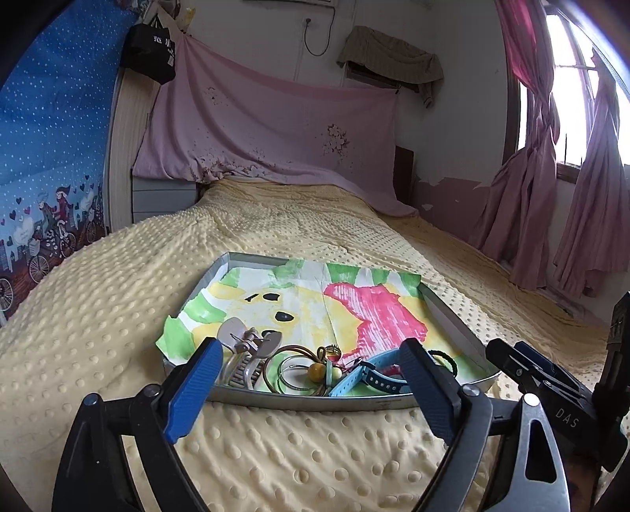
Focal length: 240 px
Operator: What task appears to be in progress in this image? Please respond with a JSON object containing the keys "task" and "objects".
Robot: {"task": "handling or sorting small accessories in a shallow tray", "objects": ["hair claw clip", "hair ties or bands", "blue strap", "tray"]}
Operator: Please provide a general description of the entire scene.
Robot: A two-fingered gripper is positioned before a shallow tray of small accessories, which rests on a bed with a textured cover. The bed stands in a room with a draped cloth at its far end, a curtained window on the right and an illustrated hanging on the left. Paint appears to be peeling from part of the wall near the window.
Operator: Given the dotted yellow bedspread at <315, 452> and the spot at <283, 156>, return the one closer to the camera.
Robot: the dotted yellow bedspread at <315, 452>
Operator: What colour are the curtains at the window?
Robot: Dusky pink
